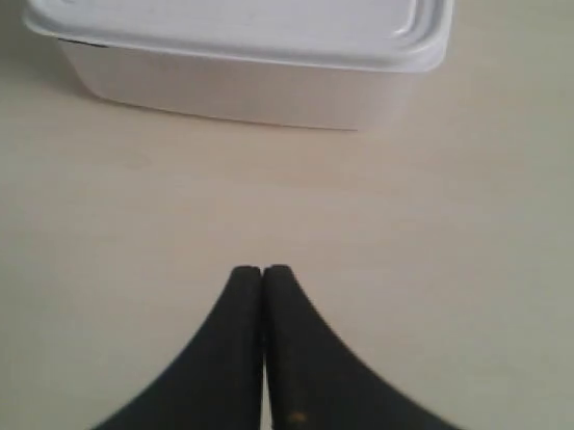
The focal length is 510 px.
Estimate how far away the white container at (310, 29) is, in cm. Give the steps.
Actual span ≈ 19.0 cm
Edges: (32, 30), (449, 30)
Span in the image = 449 - 32 = 417 px
Depth = focal length × actual span / span in the image = 510 × 19.0 / 417 = 23.2 cm
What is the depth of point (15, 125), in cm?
29.8
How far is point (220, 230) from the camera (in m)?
0.26
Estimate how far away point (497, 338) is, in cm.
22.0
